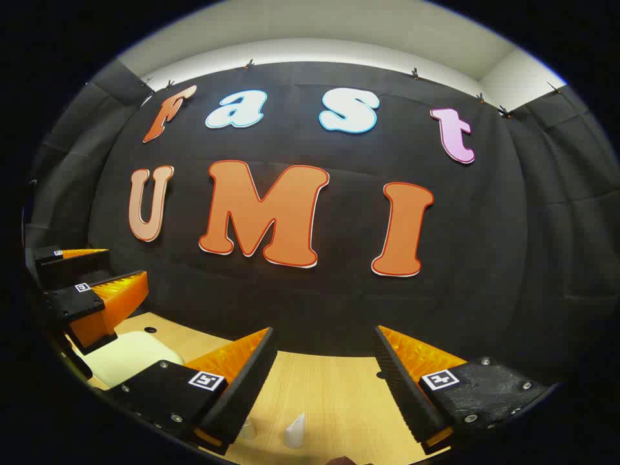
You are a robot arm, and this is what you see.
(1) What is the distance between the camera and the surface at (425, 106)? A rough figure will do.
Solution: 534 millimeters
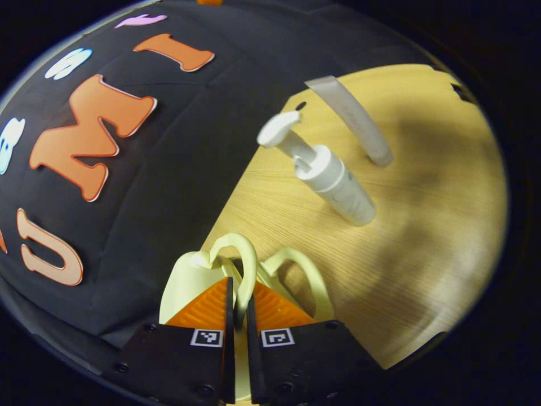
(2) What is the distance between the camera and the surface at (374, 264)? A rough figure will do.
Solution: 207 millimeters
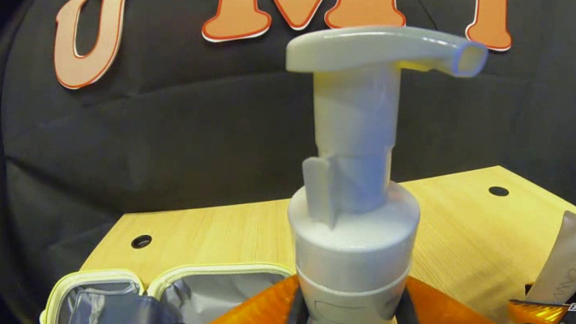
(3) What is the distance between the camera and the surface at (293, 321)? A rough figure will do.
Solution: 92 millimeters
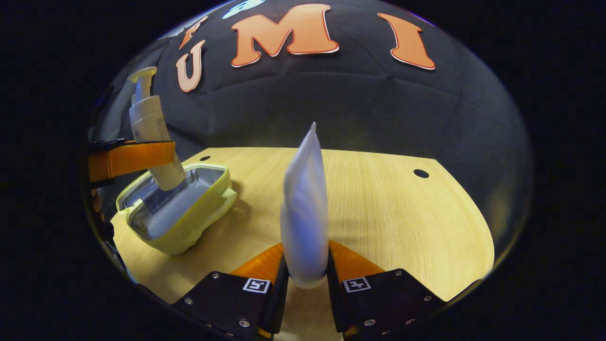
(4) What is the distance between the camera and the surface at (328, 105)? A rough figure will do.
Solution: 426 millimeters
